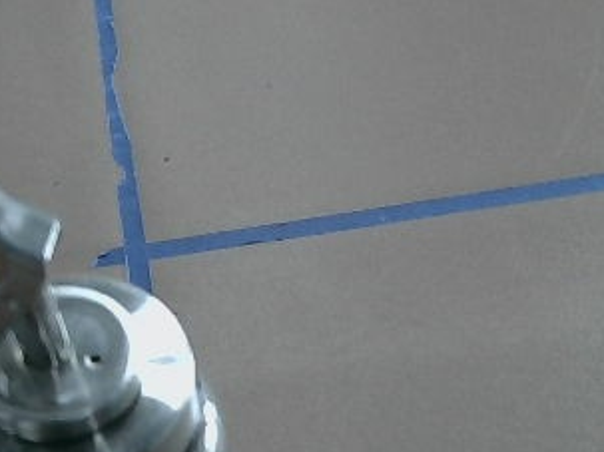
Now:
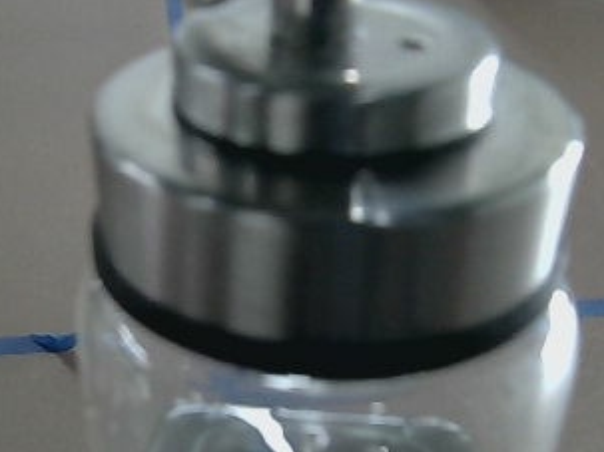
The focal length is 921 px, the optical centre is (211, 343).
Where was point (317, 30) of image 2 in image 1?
[41, 361]
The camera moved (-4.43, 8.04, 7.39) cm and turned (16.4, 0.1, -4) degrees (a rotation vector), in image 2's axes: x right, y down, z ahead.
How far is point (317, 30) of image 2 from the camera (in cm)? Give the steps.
Same point in image 1: (41, 361)
Lens distortion: small
With the camera's turn undone = (41, 361) rotated by (-16.4, -0.1, 4) degrees = (21, 621)
Shift in y = 621 - 30 = 591 px
Pixels from centre = 621 - 343 = 278 px
Depth = (focal length · move down - pixels from centre · move ahead) / shift = (921 · 8.04 - 278 · 7.39) / 591 = (7404.84 - 2054.42) / 591 = 5350.42 / 591 = 9.1 cm
